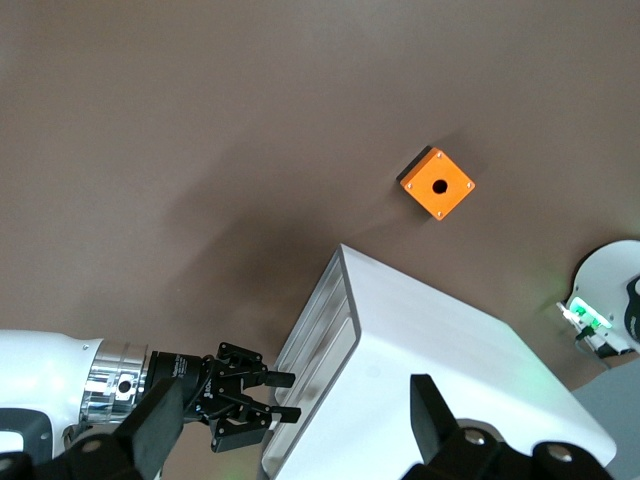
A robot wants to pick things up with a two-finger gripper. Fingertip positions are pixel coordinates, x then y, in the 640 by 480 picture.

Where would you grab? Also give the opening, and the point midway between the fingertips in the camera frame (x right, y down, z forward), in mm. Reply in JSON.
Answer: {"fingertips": [[412, 201], [457, 161]], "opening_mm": 86, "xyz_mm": [168, -90, 582]}

